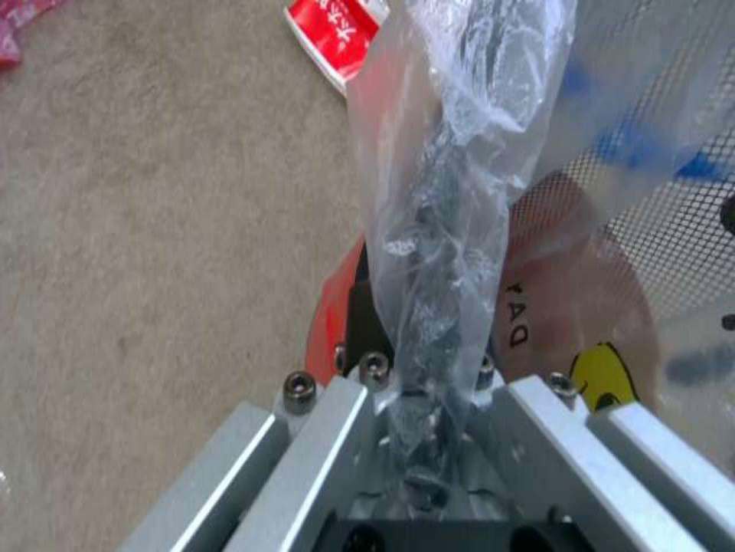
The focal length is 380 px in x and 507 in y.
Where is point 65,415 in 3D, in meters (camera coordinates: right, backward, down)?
(-0.307, -0.377, 0.106)

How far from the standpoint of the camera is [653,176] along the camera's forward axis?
186 mm

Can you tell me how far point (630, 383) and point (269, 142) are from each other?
0.42m

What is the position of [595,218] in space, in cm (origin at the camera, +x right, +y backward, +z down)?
(12.8, -20.9, -2.4)

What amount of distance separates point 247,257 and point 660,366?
393mm

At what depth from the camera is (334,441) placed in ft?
0.25

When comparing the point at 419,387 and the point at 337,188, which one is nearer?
the point at 419,387

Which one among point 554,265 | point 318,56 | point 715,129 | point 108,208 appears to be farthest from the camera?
point 318,56

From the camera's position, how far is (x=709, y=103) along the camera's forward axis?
160 millimetres

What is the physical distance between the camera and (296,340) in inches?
17.44

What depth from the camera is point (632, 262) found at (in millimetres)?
202

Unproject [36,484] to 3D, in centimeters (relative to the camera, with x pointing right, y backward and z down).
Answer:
(-32.2, -36.2, 15.2)

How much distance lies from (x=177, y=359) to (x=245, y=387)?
0.08 meters

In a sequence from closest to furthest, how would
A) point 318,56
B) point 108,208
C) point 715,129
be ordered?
point 715,129 < point 108,208 < point 318,56

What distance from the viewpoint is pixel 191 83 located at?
18.52 inches

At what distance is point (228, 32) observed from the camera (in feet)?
1.62

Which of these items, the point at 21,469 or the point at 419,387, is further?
the point at 21,469

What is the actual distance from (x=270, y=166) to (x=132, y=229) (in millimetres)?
167

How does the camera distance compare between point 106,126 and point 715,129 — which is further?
point 106,126

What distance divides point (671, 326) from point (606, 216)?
52mm

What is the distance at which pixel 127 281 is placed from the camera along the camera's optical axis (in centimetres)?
41.3

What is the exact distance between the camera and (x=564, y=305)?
0.23 meters

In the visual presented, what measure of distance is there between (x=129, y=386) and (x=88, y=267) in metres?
0.11
